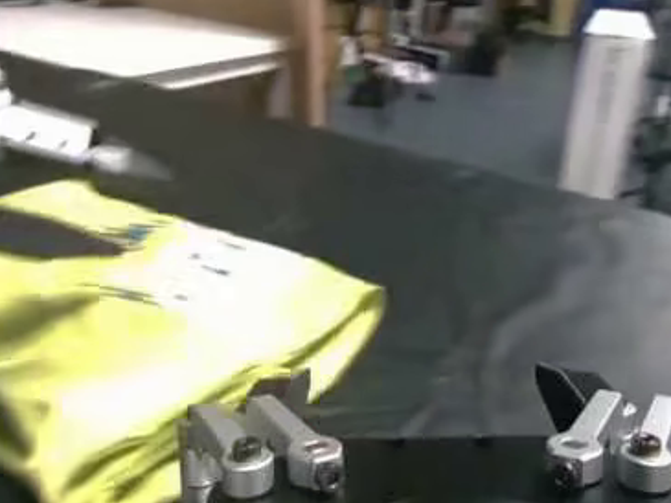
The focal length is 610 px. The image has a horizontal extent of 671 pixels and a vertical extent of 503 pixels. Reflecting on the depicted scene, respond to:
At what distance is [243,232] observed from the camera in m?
0.493

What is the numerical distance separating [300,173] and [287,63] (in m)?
0.864

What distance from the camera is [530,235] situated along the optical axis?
50.5cm

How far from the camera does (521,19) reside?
6.725 meters

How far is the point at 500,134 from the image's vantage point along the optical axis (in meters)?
3.560

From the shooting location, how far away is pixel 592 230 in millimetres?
520

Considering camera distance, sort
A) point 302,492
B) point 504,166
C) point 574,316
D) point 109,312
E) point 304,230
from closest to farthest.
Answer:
1. point 302,492
2. point 109,312
3. point 574,316
4. point 304,230
5. point 504,166

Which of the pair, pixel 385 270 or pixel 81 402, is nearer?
pixel 81 402

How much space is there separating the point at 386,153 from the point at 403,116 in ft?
10.504

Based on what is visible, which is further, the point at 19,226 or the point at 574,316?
the point at 574,316

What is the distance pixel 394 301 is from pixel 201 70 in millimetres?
878

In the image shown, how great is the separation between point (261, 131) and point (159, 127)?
0.381ft

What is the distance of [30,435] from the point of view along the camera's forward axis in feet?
0.842

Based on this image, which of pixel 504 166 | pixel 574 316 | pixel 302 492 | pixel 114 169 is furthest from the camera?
pixel 504 166

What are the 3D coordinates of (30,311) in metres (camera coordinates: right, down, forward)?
(-0.154, 0.030, 0.324)

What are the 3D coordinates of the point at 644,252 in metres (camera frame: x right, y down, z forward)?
(0.261, 0.001, 0.487)

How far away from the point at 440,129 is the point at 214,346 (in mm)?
3425

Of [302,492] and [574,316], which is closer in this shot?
[302,492]

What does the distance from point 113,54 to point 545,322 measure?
95.8 cm

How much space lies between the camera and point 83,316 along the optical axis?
1.046 feet

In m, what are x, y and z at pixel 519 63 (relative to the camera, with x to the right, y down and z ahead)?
(1.772, -1.815, 5.636)

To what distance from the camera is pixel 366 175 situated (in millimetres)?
616

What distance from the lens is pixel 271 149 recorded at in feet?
2.195
